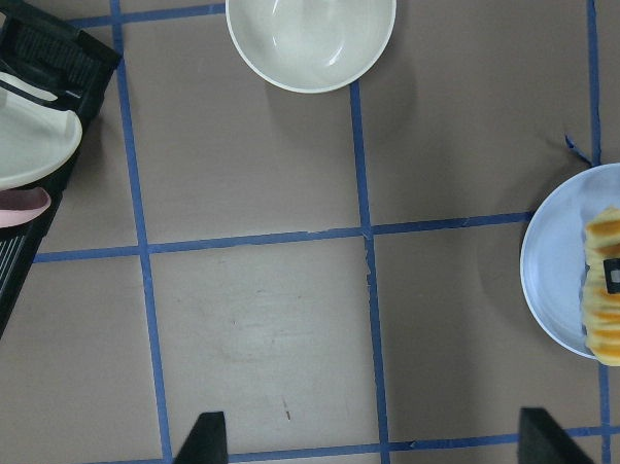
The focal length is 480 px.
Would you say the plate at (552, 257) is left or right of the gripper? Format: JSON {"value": "right"}
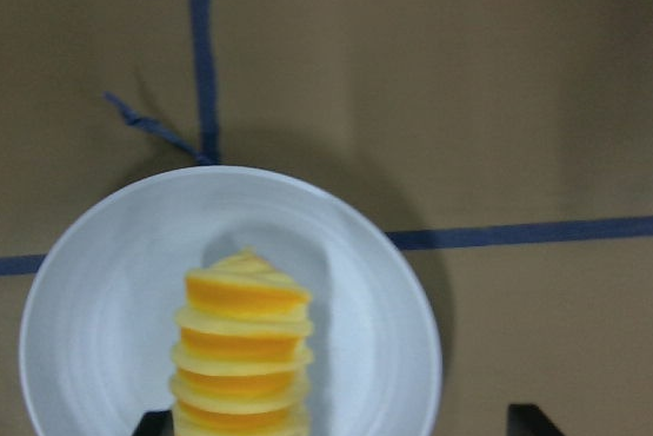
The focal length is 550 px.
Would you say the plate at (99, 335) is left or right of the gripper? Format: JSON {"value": "left"}
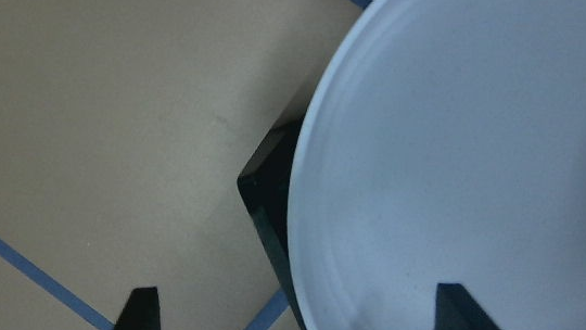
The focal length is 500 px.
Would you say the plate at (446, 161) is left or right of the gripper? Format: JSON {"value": "right"}
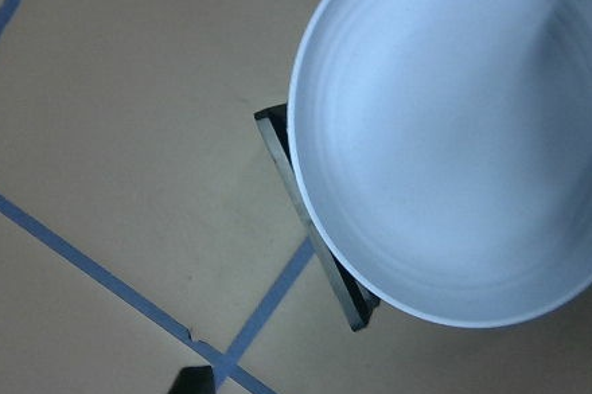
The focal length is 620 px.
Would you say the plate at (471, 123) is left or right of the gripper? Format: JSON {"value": "right"}
